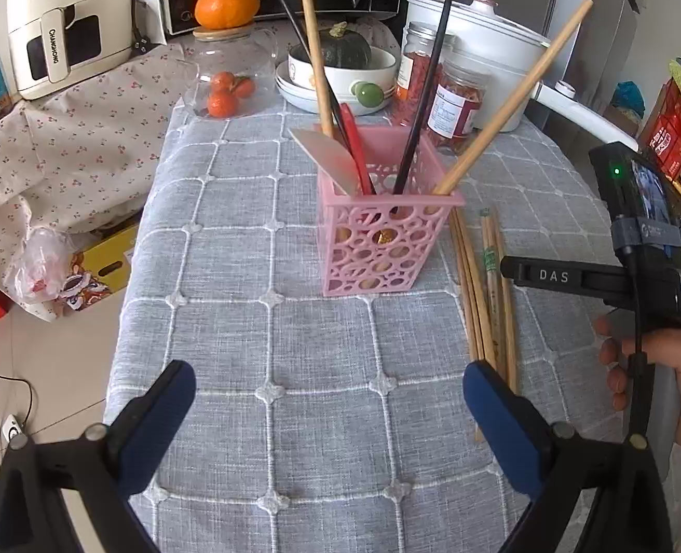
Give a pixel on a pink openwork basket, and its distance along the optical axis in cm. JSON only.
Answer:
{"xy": [383, 237], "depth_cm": 18.3}

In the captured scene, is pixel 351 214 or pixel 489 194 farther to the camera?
pixel 489 194

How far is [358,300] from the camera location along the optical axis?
23.0 cm

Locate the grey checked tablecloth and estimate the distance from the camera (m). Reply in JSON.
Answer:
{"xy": [289, 342], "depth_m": 0.205}

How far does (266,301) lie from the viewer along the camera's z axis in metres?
0.222

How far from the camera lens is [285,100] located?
401 millimetres

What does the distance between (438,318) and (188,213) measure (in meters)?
0.228

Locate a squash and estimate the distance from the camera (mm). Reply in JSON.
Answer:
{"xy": [346, 48], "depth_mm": 326}

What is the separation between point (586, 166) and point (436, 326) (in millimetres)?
1418

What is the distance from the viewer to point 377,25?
20.77 inches

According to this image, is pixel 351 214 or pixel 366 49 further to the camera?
pixel 366 49

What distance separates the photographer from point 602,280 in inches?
5.30

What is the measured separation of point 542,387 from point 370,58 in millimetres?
424

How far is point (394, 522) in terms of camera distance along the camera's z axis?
14.0 cm

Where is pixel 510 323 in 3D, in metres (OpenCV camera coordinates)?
(0.132, 0.036, 0.221)

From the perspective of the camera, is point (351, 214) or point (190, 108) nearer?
point (351, 214)

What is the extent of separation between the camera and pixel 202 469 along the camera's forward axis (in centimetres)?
14.9

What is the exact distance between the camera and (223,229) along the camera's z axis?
9.95 inches

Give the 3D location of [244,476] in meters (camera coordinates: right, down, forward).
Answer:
(-0.054, 0.114, 0.150)

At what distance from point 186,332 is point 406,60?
36.4 cm
